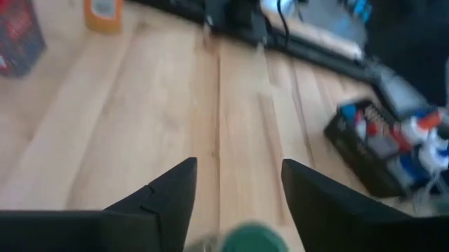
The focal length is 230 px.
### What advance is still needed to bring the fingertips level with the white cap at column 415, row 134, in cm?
17.5 cm

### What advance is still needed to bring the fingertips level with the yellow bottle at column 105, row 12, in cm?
22.7 cm

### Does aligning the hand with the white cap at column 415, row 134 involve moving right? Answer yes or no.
yes

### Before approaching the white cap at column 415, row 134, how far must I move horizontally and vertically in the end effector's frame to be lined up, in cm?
right by 23.9 cm; down by 5.5 cm

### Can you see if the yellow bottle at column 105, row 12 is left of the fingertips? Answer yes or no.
yes

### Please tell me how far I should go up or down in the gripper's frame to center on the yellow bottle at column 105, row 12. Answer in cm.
up by 9.2 cm

